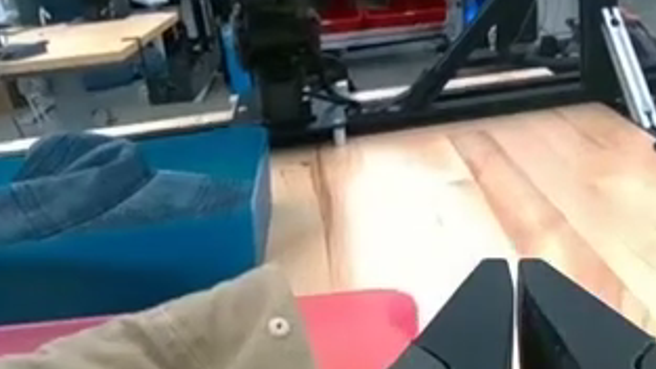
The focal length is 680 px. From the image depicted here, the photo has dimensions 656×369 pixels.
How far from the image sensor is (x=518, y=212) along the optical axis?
547mm

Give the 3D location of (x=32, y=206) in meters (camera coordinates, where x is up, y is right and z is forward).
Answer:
(-0.015, -0.195, 0.501)

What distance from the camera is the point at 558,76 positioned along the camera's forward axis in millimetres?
832

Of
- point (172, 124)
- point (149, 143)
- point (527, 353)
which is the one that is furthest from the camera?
point (172, 124)

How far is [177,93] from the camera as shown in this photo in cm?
244.1

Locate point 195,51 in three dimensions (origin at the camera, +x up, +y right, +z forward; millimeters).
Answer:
(477, -455, 2545)

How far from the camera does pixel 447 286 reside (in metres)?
0.462

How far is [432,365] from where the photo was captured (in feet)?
0.226

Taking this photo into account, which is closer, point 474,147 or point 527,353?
point 527,353

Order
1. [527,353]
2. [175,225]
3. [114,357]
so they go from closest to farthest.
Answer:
1. [527,353]
2. [114,357]
3. [175,225]

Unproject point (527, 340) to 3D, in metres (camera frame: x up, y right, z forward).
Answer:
(-0.020, 0.026, 0.085)

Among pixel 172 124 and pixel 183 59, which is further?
pixel 183 59

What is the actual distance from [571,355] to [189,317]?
26.1 centimetres

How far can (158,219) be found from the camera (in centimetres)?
49.7

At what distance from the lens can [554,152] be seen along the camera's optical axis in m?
0.661

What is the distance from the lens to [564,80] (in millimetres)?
824

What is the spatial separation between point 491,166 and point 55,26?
7.771ft

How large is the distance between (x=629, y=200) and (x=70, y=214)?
426 millimetres

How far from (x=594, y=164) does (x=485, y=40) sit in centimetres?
22.9

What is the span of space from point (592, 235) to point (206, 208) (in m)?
0.289

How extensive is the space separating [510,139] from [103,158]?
15.81 inches

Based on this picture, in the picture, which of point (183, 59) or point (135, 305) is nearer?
point (135, 305)

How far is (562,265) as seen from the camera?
463mm
